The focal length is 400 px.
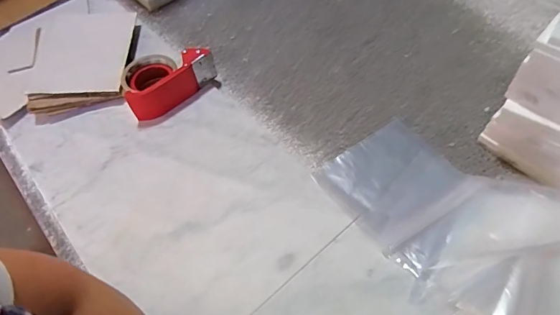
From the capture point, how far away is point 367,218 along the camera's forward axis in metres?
0.524

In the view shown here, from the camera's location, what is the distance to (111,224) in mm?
542

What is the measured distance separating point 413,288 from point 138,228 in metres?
0.355

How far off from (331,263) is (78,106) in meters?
0.474

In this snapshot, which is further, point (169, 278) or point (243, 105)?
point (243, 105)

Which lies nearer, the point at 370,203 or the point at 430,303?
the point at 430,303

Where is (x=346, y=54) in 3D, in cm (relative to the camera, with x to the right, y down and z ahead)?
(11.7, -18.1, 71.2)

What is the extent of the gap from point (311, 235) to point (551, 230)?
0.909ft

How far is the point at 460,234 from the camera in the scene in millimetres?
484

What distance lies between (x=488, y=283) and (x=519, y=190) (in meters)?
0.150

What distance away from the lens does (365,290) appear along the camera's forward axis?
0.473 m

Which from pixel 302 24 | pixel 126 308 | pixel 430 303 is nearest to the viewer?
pixel 126 308

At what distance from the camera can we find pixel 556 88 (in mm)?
447

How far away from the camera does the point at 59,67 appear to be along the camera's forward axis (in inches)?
32.00

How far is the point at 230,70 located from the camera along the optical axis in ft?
2.333

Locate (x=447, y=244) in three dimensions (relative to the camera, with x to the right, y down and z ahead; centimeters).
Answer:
(20.1, 10.5, 48.5)

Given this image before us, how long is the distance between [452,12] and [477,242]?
478 mm

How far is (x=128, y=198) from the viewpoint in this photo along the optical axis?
56.0 centimetres

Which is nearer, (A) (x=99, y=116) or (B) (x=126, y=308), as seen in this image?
(B) (x=126, y=308)

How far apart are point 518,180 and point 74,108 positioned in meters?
0.673

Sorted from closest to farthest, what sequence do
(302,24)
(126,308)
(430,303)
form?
1. (126,308)
2. (430,303)
3. (302,24)

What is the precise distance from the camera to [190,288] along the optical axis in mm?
487

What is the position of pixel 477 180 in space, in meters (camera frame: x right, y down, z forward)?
(0.268, 0.032, 0.548)
